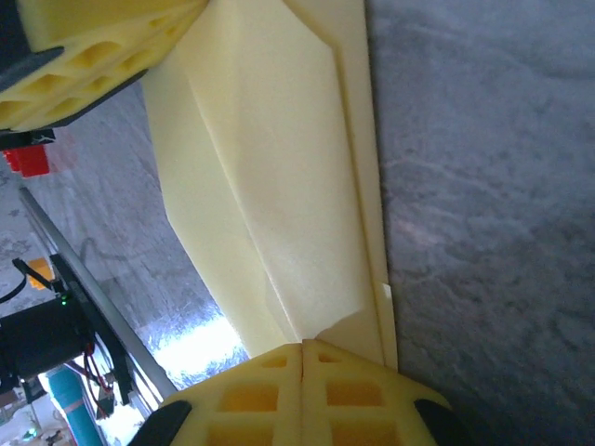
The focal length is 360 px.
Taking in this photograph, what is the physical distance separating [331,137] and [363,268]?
26 mm

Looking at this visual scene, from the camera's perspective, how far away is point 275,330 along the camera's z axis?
104 millimetres

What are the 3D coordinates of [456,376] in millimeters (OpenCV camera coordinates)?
(28, 27, 64)

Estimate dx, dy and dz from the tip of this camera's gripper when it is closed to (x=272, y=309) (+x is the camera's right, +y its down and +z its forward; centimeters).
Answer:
(-0.8, -1.1, 0.8)

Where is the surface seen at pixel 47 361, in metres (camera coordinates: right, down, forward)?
(-0.226, 0.125, 0.324)

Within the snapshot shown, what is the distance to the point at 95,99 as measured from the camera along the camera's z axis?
104mm

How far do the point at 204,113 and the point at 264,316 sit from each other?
0.059 m

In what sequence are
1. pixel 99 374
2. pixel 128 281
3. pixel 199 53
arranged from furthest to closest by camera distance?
pixel 99 374 > pixel 128 281 > pixel 199 53

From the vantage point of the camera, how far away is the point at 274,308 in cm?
10.1

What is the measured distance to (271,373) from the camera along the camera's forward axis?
74 mm

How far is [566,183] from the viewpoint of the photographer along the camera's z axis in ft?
0.146

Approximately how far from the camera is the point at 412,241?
0.208 feet

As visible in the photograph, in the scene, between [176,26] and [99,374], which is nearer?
[176,26]

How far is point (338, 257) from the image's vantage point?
0.243 feet

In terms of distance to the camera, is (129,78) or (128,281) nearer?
(129,78)

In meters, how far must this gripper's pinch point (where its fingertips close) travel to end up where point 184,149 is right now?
0.070

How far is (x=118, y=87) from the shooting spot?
105 mm

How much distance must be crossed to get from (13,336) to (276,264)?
33.7cm

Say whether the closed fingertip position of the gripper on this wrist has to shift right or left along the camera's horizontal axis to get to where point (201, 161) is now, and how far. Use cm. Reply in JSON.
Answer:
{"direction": "left", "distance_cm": 2.9}

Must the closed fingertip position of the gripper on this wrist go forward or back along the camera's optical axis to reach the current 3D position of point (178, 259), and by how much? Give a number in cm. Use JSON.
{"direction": "forward", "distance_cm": 5.3}

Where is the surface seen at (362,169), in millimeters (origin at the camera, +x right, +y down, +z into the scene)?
(11, -10, 65)

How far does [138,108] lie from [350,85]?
0.327 feet

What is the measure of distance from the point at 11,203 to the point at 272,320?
0.621 meters

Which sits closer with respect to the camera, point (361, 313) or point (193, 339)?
point (361, 313)

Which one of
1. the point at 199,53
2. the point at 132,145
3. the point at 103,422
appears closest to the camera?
the point at 199,53

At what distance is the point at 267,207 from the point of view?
0.086 metres
